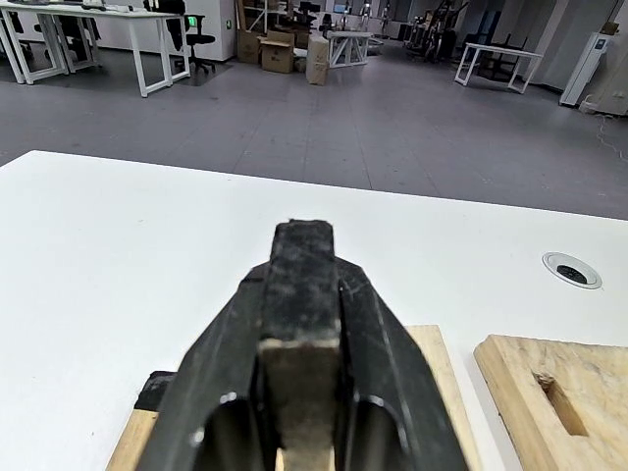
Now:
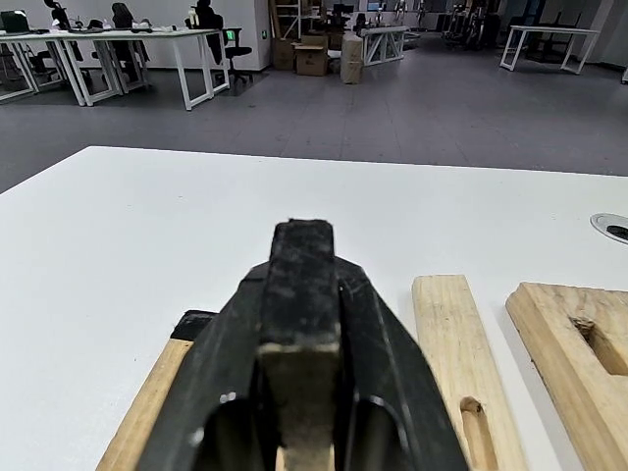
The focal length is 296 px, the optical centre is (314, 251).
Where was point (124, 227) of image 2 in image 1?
[73, 258]
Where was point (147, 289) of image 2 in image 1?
[104, 341]
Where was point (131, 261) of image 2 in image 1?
[84, 303]
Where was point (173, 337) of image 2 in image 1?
[137, 407]
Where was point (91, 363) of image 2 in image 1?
[42, 438]
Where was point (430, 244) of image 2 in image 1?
[403, 284]
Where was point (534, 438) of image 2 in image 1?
out of view
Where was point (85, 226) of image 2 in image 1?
[27, 256]
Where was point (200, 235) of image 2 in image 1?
[164, 271]
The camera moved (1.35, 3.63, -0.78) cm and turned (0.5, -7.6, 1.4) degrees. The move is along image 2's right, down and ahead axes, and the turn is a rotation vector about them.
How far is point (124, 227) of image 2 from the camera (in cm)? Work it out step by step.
In image 1: (73, 258)
Lens distortion: small
With the camera's turn undone = (73, 258) rotated by (-0.5, 7.6, -1.4) degrees = (132, 265)
Parallax in y = 265 - 227 = 38 px
Pixels from centre = 265 - 251 = 14 px
Depth = (focal length * move down - pixels from centre * move ahead) / parallax = (296 * 3.63 - 14 * (-0.78)) / 38 = (1074.48 - (-10.92)) / 38 = 1085.4 / 38 = 28.6 cm
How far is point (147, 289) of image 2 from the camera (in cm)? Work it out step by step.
In image 1: (104, 341)
Lens distortion: small
With the camera's turn undone = (104, 341) rotated by (-0.5, 7.6, -1.4) degrees = (160, 341)
Parallax in y = 341 - 289 = 52 px
Pixels from centre = 341 - 251 = 90 px
Depth = (focal length * move down - pixels from centre * move ahead) / parallax = (296 * 3.63 - 90 * (-0.78)) / 52 = (1074.48 - (-70.2)) / 52 = 1144.68 / 52 = 22.0 cm
